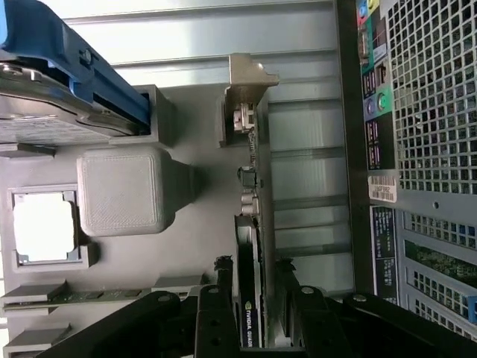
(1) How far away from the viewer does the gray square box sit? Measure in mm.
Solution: about 92 millimeters
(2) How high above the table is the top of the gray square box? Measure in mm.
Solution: about 143 millimeters
